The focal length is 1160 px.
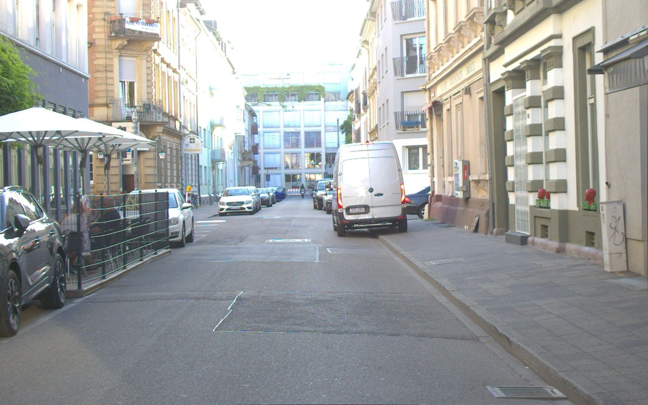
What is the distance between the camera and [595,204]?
60.5 feet

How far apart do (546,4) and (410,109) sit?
34.6 meters

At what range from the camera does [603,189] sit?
1864cm

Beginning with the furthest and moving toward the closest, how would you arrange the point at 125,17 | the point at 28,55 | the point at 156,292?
the point at 125,17, the point at 28,55, the point at 156,292

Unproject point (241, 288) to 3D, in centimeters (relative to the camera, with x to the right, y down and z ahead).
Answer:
(-122, 136, 1752)

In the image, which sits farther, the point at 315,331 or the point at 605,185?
the point at 605,185

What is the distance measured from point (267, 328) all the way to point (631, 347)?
160 inches

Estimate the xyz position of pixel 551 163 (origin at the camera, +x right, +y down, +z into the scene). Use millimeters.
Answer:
(4362, -662, 21929)

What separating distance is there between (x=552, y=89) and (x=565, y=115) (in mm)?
2310

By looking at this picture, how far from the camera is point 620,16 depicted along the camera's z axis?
16377 mm

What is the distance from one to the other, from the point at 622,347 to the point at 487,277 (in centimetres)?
765

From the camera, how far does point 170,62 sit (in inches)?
2307

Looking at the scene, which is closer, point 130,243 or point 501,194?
point 130,243

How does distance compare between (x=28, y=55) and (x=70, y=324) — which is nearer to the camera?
(x=70, y=324)

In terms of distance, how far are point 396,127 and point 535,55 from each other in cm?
3950

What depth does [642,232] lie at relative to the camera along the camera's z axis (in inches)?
609

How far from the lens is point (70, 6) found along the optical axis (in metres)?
35.5

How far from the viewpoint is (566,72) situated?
19723 millimetres

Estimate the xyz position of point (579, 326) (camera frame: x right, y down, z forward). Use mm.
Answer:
(2699, 1338, 12117)

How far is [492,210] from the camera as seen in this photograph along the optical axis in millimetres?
29223

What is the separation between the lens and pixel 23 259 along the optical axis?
478 inches

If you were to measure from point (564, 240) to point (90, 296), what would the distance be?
853 centimetres

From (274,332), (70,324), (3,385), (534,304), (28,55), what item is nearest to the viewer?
(3,385)
